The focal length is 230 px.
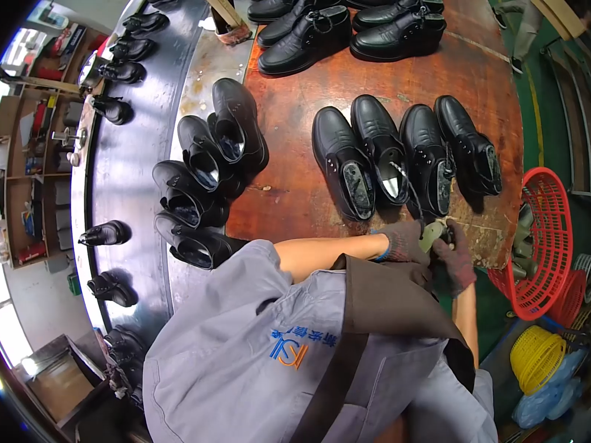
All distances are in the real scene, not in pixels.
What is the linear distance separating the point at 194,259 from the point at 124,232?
19.76 inches

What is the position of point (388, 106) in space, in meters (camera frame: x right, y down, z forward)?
(0.242, -0.308, 0.512)

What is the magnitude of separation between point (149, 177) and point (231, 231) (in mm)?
421

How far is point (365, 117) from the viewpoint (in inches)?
18.95

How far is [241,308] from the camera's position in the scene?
0.208 metres

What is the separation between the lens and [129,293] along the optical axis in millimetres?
816

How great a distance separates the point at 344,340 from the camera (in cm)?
16.6

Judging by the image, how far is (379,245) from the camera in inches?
14.17

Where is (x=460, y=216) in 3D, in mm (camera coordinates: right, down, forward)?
(458, -15, 512)

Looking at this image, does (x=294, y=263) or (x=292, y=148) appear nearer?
(x=294, y=263)

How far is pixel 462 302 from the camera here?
333mm

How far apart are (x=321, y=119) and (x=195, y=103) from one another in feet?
1.370

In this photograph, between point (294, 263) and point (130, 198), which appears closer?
point (294, 263)

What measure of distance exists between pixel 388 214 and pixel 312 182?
212 mm

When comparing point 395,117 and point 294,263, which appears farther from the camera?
point 395,117

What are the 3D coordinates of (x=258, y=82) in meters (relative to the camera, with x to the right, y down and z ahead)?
(-0.112, -0.395, 0.557)

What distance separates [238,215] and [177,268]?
1.001 feet

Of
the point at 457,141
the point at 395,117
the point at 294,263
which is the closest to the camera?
the point at 294,263

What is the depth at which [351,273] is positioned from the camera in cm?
25.6

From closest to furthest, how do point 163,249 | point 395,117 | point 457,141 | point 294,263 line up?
point 294,263, point 457,141, point 395,117, point 163,249

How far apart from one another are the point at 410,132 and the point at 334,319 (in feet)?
1.550

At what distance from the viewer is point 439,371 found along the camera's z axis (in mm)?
142

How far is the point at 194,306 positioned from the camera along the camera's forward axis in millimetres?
202
